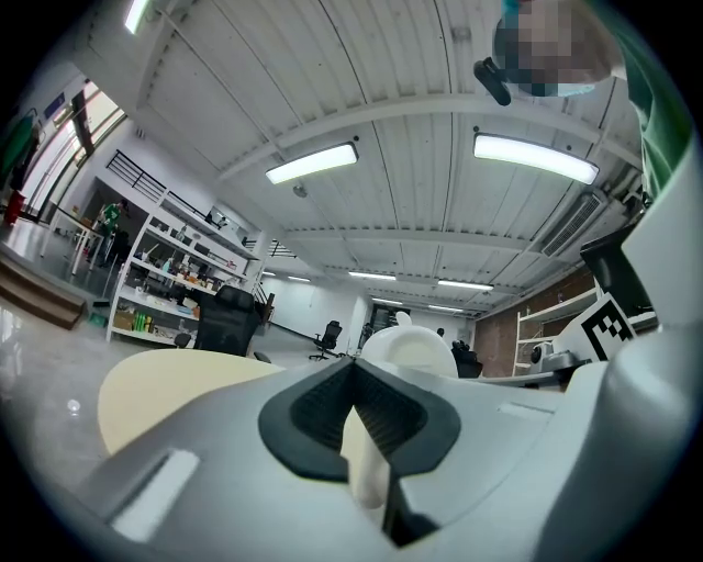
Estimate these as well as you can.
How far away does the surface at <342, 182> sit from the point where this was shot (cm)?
206.8 centimeters

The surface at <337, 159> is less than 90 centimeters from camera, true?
No

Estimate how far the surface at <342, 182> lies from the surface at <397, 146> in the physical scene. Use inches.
35.1 inches

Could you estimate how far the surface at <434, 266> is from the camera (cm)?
354.6 centimeters

